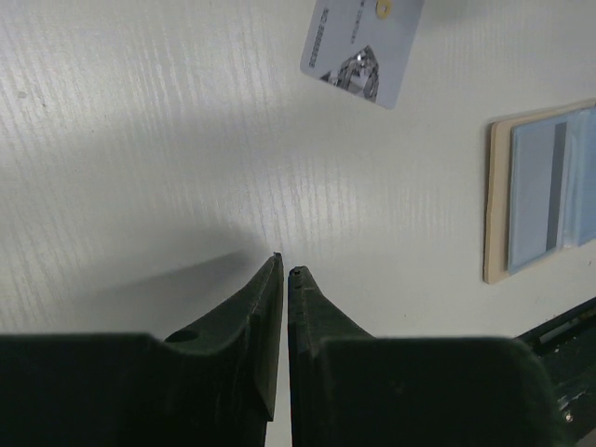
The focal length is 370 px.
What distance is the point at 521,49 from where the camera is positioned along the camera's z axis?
0.679 feet

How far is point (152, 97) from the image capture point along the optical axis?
0.441 feet

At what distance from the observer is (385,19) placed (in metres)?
0.167

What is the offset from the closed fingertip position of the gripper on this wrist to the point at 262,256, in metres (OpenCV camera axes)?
(-0.011, -0.006, 0.019)

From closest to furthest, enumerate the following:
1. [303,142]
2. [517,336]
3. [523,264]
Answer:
[303,142] < [523,264] < [517,336]

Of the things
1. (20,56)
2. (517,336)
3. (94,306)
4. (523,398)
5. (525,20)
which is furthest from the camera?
(517,336)

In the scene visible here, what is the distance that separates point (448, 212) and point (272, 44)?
13.3cm

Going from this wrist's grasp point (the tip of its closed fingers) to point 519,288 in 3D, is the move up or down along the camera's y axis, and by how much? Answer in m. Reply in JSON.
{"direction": "down", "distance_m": 0.024}

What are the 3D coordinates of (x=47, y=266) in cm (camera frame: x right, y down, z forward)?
(-9.3, 1.4, 13.2)

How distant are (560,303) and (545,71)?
178mm

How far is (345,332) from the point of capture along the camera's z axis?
0.262 feet

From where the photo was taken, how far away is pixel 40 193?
0.127 metres

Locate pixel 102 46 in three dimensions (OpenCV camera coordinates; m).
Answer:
(-0.068, -0.063, 0.125)

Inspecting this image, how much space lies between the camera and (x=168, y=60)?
0.134m

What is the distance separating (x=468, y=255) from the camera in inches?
8.94

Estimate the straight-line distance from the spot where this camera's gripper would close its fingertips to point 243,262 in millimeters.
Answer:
25

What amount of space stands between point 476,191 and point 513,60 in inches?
3.00

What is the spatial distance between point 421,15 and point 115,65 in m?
0.140

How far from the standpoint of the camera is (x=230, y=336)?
7.8 cm

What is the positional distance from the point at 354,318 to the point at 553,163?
16.4cm

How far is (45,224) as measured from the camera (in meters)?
0.129

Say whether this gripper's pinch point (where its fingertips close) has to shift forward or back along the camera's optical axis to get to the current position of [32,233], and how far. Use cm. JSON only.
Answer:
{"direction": "back", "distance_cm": 2.1}

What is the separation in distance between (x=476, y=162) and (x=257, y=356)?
0.573ft

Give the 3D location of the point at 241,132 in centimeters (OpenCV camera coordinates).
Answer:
(-2.4, -4.0, 15.1)

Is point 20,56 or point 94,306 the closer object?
point 20,56

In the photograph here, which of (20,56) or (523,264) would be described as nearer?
(20,56)
